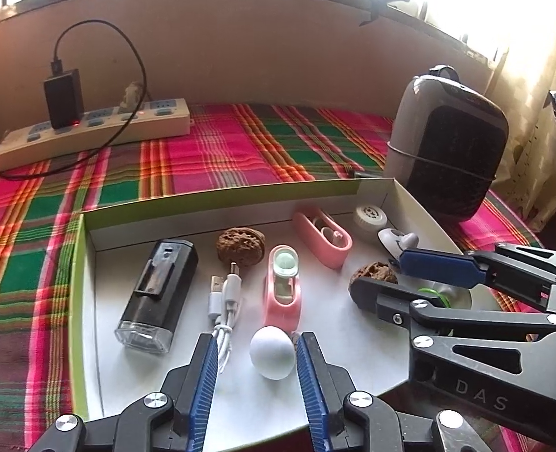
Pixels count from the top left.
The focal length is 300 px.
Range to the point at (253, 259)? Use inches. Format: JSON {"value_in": 6.9}
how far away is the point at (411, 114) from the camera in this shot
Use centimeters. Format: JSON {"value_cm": 22.2}
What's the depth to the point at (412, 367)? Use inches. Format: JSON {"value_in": 3.6}
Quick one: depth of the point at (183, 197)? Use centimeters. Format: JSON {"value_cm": 18.2}
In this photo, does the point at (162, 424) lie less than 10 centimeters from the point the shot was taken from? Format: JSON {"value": true}
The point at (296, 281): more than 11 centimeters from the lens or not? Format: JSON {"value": true}
